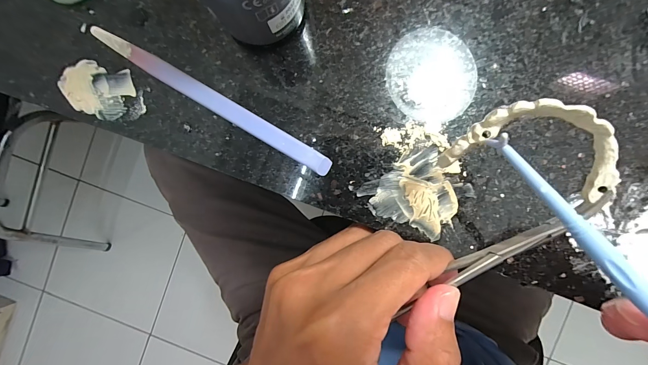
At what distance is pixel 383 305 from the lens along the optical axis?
0.104 m

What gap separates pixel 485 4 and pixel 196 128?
158 mm

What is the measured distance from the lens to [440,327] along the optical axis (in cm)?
10.8

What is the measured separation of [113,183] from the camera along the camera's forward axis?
0.948m

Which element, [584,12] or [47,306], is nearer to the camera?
[584,12]

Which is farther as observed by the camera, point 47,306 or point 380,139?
point 47,306

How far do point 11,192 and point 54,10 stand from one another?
2.338ft

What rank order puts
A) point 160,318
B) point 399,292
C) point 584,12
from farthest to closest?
point 160,318 → point 584,12 → point 399,292

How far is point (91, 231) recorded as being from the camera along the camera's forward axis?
0.976 m

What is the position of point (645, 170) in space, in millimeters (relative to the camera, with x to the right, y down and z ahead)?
(155, -6, 138)

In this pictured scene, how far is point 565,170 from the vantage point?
0.141 m

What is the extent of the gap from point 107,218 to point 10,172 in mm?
421

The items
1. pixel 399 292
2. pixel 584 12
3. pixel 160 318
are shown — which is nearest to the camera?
pixel 399 292

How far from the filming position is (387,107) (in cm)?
14.5

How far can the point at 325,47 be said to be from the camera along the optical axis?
0.479 feet

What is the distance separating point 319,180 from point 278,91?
1.97 inches

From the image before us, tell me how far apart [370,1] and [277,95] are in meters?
0.066

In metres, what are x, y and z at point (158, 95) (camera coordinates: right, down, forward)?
(-0.088, -0.046, 0.152)

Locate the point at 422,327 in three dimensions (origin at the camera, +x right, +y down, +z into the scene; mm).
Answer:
(37, 55, 109)

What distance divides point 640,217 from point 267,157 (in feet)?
0.606

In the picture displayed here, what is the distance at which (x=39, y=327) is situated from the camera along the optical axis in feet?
3.303

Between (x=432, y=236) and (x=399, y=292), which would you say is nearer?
(x=399, y=292)

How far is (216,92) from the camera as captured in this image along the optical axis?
0.149m
